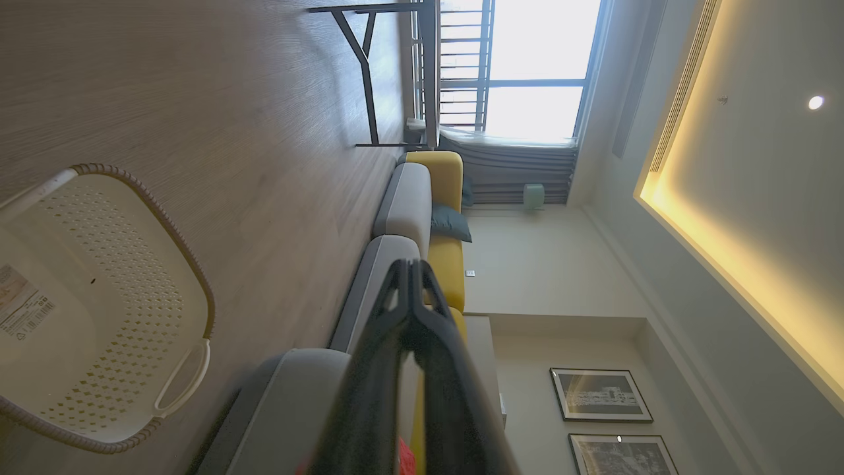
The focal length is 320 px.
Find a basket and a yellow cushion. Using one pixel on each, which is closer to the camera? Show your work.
Basket: at (107, 301), depth ≈ 45.7 cm
Yellow cushion: at (444, 248), depth ≈ 280.9 cm
Depths: 45.7 < 280.9
Answer: basket
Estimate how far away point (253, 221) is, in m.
0.851
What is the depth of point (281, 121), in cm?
98.3
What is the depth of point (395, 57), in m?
2.763
